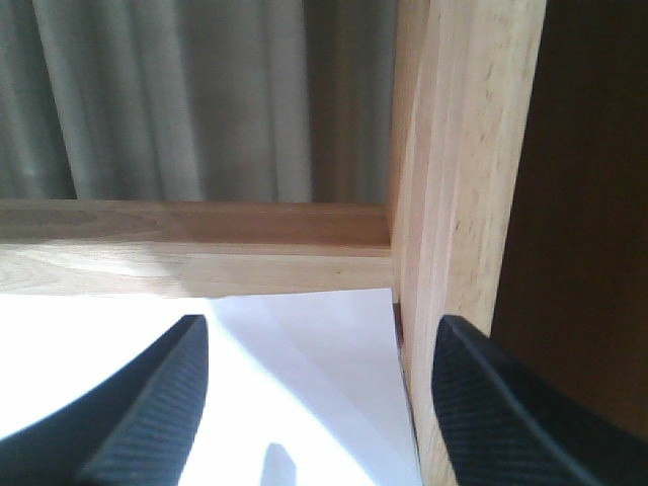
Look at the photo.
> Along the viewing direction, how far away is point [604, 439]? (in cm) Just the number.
7.0
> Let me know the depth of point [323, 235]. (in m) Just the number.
0.416
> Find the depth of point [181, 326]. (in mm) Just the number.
108
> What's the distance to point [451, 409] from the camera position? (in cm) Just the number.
10.8
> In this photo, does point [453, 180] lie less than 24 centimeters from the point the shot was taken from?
Yep
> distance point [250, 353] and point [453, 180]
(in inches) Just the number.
7.2
